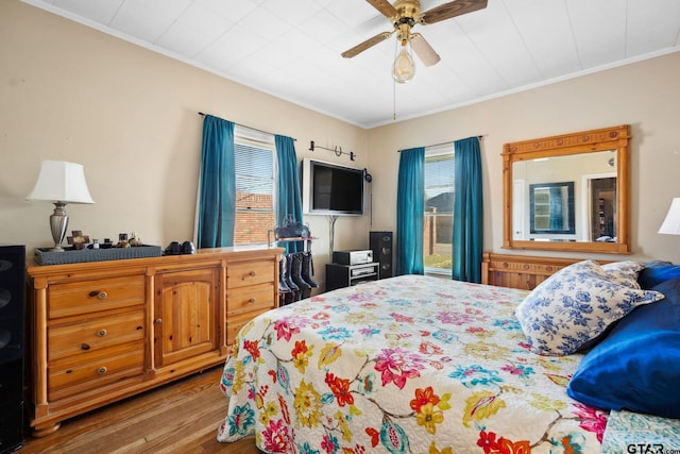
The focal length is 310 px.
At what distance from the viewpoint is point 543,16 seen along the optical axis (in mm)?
2238

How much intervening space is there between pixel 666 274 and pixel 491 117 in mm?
2679

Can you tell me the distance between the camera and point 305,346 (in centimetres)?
136

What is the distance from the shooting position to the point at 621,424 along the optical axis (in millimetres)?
747

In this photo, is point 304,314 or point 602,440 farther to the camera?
point 304,314

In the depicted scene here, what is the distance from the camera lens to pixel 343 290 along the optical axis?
219 cm

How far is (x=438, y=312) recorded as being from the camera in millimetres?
1731

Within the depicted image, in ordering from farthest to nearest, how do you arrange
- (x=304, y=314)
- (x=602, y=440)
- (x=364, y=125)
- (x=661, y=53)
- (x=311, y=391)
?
(x=364, y=125) > (x=661, y=53) > (x=304, y=314) > (x=311, y=391) > (x=602, y=440)

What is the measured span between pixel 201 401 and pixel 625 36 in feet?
14.0

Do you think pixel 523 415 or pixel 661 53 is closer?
pixel 523 415

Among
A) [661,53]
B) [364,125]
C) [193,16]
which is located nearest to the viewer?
[193,16]

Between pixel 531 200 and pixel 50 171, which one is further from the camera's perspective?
pixel 531 200

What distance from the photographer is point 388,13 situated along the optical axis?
186 centimetres

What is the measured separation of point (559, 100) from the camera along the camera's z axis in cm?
320

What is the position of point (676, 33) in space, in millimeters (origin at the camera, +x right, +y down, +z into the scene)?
(2657, -1528, 2436)

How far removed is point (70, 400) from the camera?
1.86 meters

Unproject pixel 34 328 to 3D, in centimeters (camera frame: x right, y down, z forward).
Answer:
(-174, 57, 175)

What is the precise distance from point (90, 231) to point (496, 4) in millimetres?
3360

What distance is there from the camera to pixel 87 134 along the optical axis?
2.33 m

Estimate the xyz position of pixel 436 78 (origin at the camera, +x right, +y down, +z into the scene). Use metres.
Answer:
(1.00, -1.54, 3.19)

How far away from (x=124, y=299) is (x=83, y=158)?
1.14 meters

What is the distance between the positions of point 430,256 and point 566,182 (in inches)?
68.1

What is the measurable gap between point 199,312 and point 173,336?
236mm
